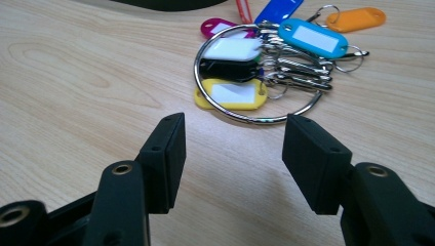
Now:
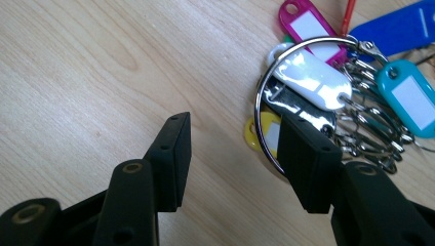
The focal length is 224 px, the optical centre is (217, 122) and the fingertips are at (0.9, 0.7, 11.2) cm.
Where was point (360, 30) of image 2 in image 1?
[258, 19]
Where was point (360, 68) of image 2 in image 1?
[265, 34]
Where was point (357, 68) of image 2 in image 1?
[263, 36]
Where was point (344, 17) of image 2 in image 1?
[241, 16]
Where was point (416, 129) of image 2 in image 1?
[327, 54]
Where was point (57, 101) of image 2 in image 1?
[49, 119]
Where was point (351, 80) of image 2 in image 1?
[260, 41]
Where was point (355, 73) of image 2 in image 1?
[263, 38]
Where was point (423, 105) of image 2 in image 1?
[322, 38]
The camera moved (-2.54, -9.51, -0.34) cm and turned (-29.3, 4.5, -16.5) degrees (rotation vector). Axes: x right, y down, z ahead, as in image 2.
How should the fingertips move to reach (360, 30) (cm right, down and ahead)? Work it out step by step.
In image 1: (258, 19)
Lens distortion: small
With the camera's turn undone = (258, 19) rotated by (29.3, -4.5, 16.5) degrees = (318, -151)
Shift in y = -151 - 30 = -181 px
Pixels from centre = -151 - 122 = -273 px
Depth = (focal length * move down - pixels from centre * move ahead) / shift = (224 * (-9.51) - (-273) * (-0.34)) / (-181) = (-2130.24 - 92.82) / (-181) = -2223.06 / (-181) = 12.3 cm
Right of the camera ≈ 8.0 cm
Down from the camera ≈ -5.2 cm
Offset = (right, down, depth) - fingertips = (8.0, -5.2, 12.3) - (0.9, 0.7, 11.2) = (7.1, -5.9, 1.1) cm
Between the fingers? no
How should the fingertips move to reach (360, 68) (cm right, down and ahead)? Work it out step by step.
In image 1: (265, 34)
Lens distortion: small
With the camera's turn undone = (265, 34) rotated by (29.3, -4.5, 16.5) degrees = (316, -118)
Shift in y = -118 - 68 = -186 px
Pixels from centre = -118 - 122 = -240 px
Depth = (focal length * move down - pixels from centre * move ahead) / shift = (224 * (-9.51) - (-240) * (-0.34)) / (-186) = (-2130.24 - 81.6) / (-186) = -2211.84 / (-186) = 11.9 cm
Right of the camera = (x - centre x) * depth / focal length = (360 - 217) * 11.9 / 224 = 7.6 cm
Down from the camera = (y - centre y) * depth / focal length = (68 - 122) * 11.9 / 224 = -2.9 cm
Offset = (right, down, depth) - fingertips = (7.6, -2.9, 11.9) - (0.9, 0.7, 11.2) = (6.7, -3.6, 0.7) cm
Between the fingers? no
